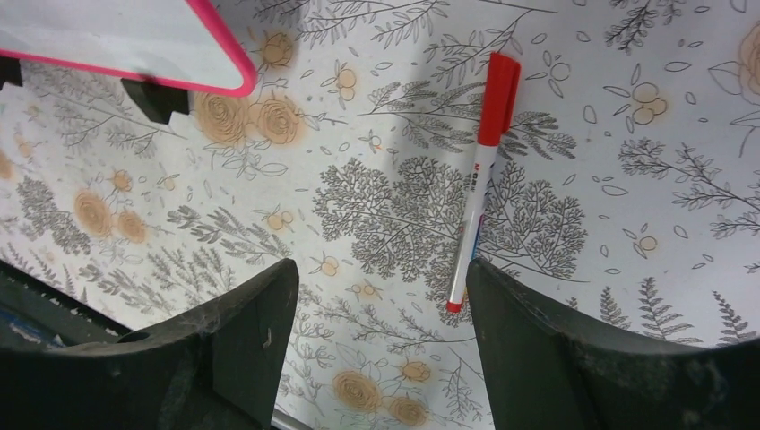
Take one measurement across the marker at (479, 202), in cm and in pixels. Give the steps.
Physical size ≈ 13.8 cm
Edge pixels: (460, 310), (506, 57)
Apparent size = √((506 − 460)² + (310 − 57)²) = 257 px
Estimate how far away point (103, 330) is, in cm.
37.3
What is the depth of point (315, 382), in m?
0.302
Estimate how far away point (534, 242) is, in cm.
20.7
